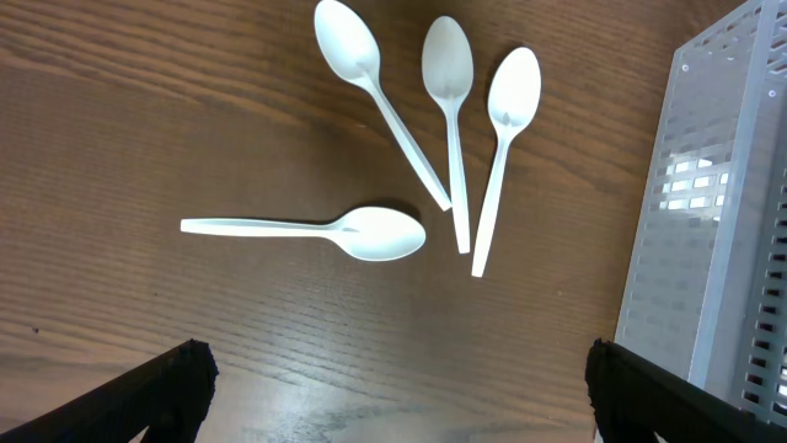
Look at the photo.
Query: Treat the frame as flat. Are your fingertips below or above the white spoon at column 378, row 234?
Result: Below.
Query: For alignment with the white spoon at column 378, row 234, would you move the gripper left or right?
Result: Left.
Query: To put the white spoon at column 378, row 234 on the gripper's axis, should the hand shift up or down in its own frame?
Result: Down.
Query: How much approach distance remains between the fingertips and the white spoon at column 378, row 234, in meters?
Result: 0.178 metres.
